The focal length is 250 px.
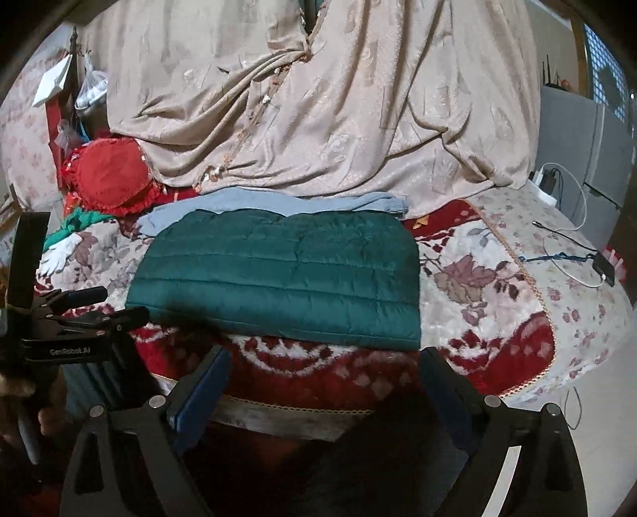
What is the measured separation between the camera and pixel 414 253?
342 mm

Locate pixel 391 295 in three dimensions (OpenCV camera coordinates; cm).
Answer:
(8.8, 1.7, 29.8)

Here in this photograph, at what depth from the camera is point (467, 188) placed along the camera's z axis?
0.581 m

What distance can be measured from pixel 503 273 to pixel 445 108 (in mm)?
511

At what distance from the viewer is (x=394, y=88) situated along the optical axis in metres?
0.512

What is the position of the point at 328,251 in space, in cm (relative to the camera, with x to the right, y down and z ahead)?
(1.2, -4.1, 34.3)

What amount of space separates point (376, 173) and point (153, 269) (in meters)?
0.595

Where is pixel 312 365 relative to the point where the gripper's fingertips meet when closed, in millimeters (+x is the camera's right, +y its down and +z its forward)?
(-12, 78, 193)

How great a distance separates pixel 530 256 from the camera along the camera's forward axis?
34.1 cm

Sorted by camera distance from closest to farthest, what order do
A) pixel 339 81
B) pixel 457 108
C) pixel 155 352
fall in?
pixel 155 352
pixel 457 108
pixel 339 81

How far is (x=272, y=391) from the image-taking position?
31.6 centimetres

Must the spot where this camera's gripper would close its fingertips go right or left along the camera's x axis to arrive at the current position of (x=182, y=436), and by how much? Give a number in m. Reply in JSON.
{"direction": "left", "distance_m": 0.048}

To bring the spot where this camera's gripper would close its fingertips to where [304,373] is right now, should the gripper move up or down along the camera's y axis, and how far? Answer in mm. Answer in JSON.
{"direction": "down", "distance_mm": 89}

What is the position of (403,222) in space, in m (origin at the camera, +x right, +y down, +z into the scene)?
(0.226, -0.161, 0.630)

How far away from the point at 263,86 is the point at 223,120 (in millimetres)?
167

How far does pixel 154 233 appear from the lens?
56.7cm

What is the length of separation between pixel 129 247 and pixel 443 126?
925 mm

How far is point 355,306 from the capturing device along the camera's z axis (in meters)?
0.296

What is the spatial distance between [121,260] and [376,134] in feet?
2.410

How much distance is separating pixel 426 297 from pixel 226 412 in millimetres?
382

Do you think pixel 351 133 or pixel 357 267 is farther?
pixel 351 133

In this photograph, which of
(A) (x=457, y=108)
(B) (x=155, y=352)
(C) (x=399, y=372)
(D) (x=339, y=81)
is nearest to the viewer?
(C) (x=399, y=372)

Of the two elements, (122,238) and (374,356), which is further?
(122,238)

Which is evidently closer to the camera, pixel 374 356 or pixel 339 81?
pixel 374 356

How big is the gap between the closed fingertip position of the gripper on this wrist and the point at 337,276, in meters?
0.193

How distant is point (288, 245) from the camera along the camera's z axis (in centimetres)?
35.6

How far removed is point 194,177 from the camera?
67.2 cm
